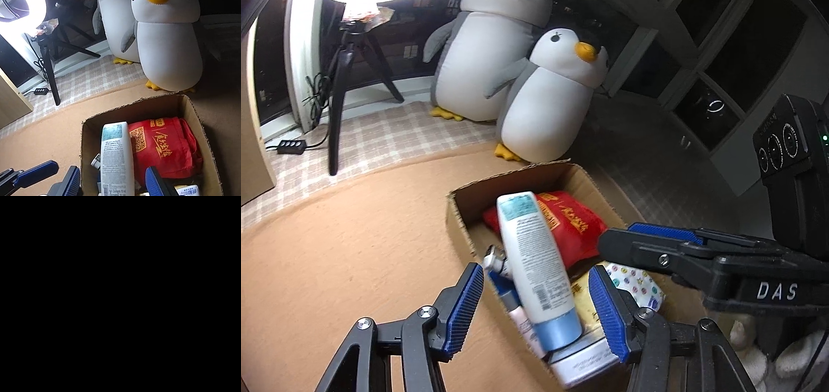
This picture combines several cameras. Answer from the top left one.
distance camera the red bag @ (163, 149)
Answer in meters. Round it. approx. 0.18 m
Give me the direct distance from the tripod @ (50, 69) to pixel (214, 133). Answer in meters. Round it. approx. 0.39 m
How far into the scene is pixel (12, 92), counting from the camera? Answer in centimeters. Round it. approx. 37 cm
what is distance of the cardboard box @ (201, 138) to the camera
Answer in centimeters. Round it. approx. 17 cm
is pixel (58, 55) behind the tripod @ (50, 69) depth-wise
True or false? true
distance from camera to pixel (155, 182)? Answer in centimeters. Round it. approx. 9 cm
